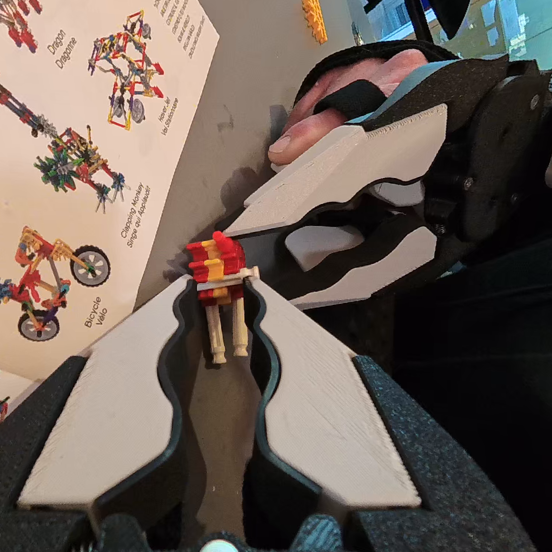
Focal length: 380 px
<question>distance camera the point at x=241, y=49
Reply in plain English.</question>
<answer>The camera is 0.248 metres from the point at x=241, y=49.</answer>
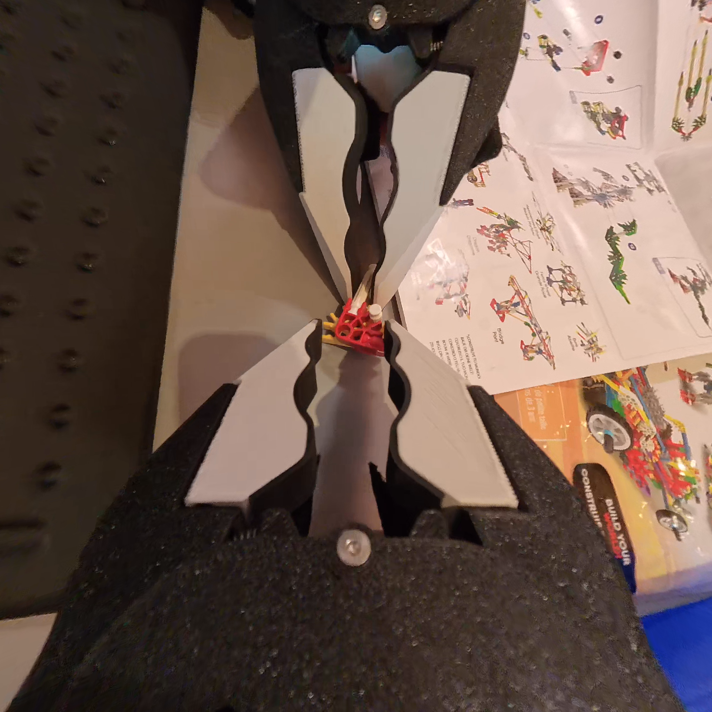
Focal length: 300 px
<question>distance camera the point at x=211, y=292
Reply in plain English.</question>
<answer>The camera is 0.159 metres from the point at x=211, y=292.</answer>
